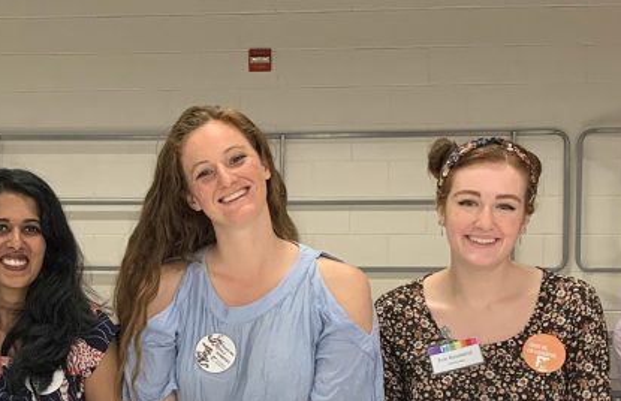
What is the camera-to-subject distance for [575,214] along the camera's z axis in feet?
15.2

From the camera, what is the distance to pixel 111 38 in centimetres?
453

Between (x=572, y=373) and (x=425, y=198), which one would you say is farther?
(x=425, y=198)

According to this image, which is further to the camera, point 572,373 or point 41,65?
point 41,65

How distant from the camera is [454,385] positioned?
1.85m

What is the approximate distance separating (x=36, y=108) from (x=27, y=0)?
482 mm

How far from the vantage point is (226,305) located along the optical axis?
1839 mm

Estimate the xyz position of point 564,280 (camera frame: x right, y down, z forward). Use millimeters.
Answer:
(450, 145, 1928)

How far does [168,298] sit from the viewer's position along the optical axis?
185cm

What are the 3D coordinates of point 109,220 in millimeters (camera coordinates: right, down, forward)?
(-906, 90, 4556)

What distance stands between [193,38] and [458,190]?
9.36 feet

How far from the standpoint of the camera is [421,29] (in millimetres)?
4600

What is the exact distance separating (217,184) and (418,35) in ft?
9.63

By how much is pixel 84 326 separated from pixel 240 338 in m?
0.30

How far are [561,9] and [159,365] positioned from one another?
3.29 m

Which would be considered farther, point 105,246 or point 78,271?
point 105,246

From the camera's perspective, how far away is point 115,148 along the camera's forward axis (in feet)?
14.9

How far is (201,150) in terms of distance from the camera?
1838 mm

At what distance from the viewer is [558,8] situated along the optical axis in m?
4.61

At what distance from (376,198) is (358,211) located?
10cm

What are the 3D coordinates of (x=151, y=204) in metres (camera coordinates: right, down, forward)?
(-0.30, 0.01, 1.91)
